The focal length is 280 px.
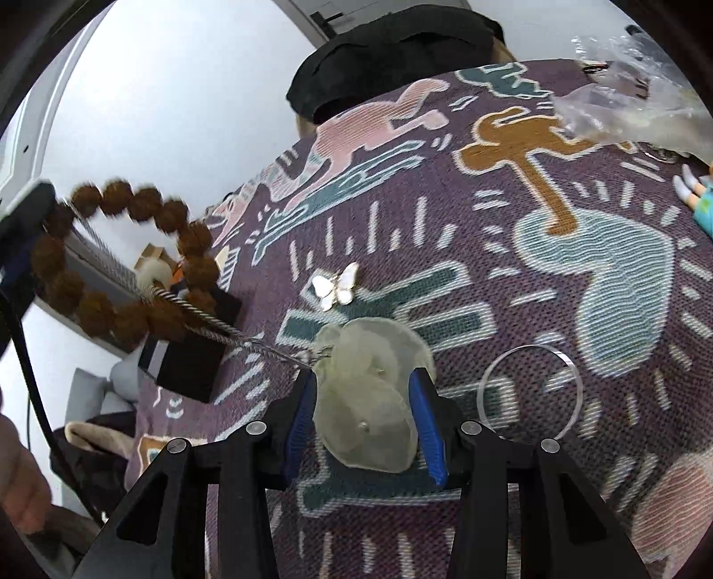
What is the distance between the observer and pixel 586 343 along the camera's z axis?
0.317 ft

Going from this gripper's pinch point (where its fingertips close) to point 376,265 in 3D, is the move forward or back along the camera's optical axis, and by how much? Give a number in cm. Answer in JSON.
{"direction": "forward", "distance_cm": 6.4}

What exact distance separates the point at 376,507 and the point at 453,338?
9.7 centimetres

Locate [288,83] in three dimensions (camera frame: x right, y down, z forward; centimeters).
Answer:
(-39.7, -122.1, 109.0)

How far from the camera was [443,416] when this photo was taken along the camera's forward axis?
8.3 centimetres

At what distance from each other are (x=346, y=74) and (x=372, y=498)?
2.056ft

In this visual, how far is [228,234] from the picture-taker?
1.352 ft

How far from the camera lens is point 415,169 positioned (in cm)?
22.6

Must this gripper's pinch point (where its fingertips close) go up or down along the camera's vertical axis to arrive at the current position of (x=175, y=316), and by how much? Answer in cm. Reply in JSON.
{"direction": "up", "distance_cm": 3.3}

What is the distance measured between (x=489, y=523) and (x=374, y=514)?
0.091 m

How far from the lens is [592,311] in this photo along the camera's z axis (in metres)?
0.101

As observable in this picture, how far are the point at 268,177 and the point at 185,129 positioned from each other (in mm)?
1527

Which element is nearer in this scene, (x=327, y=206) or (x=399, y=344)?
(x=399, y=344)

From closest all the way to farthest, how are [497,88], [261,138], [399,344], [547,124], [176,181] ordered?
[399,344] → [547,124] → [497,88] → [261,138] → [176,181]

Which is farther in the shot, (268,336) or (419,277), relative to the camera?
(268,336)

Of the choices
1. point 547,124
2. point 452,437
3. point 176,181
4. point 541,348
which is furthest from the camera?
point 176,181

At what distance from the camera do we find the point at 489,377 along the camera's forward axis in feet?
0.386

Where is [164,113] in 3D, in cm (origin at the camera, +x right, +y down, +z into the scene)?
(-122.4, -120.3, 104.5)

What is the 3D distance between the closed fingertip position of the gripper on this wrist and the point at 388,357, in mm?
21

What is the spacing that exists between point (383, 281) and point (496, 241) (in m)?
0.079

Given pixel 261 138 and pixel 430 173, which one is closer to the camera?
pixel 430 173

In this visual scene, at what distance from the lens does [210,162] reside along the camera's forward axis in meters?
1.424

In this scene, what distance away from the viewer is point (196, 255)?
0.097 m

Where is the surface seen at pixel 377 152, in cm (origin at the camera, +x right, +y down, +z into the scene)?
(1.9, -17.8, 28.2)

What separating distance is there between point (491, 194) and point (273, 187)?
0.345 m

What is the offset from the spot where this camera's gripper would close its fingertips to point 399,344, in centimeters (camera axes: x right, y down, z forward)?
(2.0, -1.6, 1.6)

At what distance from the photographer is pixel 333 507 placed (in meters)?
0.120
